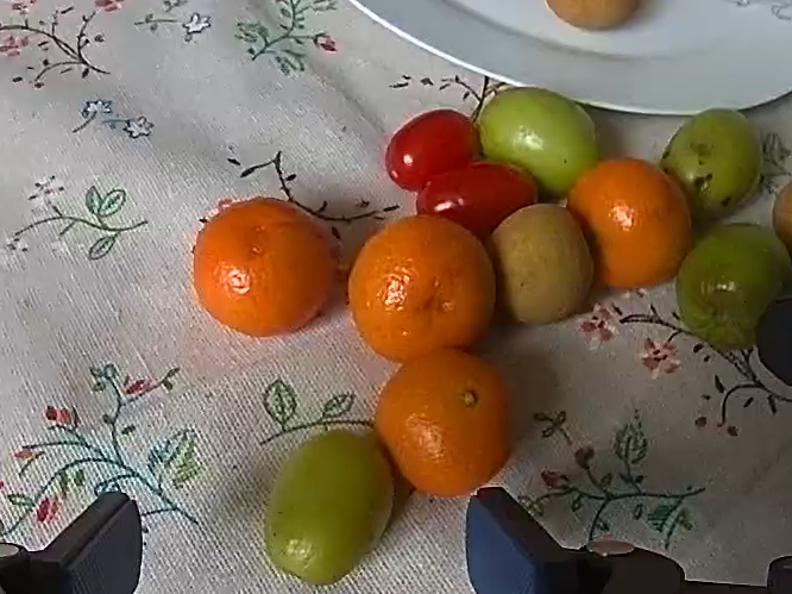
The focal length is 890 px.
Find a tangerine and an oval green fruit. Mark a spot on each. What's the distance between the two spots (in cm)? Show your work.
Tangerine: pixel (264, 255), depth ≈ 19.3 cm
Oval green fruit: pixel (734, 272), depth ≈ 19.0 cm
Gap across the image ≈ 10.9 cm
Depth gap = 19.3 − 19.0 = 0.3 cm
Distance = √(gap across the image² + depth gap²) = √(10.9² + 0.3²) = 10.9 cm
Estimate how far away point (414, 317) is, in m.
0.186
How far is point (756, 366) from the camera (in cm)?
20.2
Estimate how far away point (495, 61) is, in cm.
24.6
